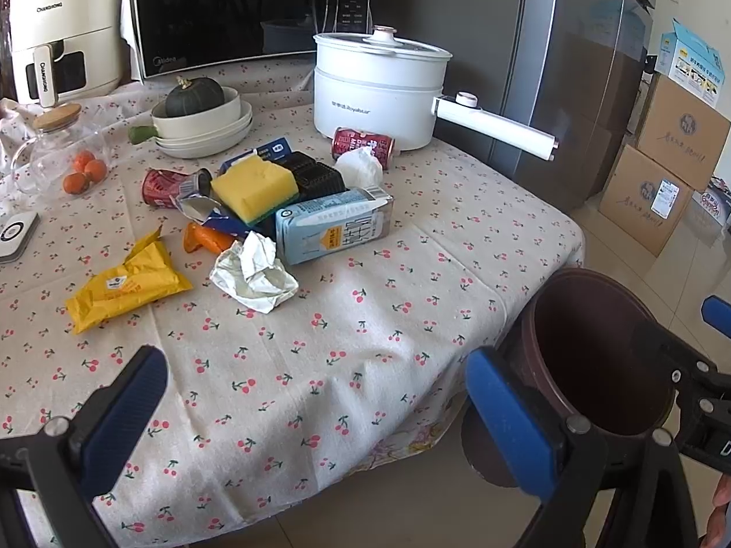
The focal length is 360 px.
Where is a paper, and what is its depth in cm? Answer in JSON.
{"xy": [248, 271], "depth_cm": 29.0}
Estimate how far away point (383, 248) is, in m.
0.374
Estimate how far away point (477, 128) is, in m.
0.493
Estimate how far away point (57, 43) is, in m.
0.435
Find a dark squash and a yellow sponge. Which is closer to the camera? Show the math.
Dark squash: pixel (193, 96), depth ≈ 49.6 cm
Yellow sponge: pixel (255, 184), depth ≈ 33.3 cm
Compare the depths: 33.3 < 49.6
Closer: yellow sponge
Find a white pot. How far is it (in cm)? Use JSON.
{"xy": [380, 83], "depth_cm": 47.5}
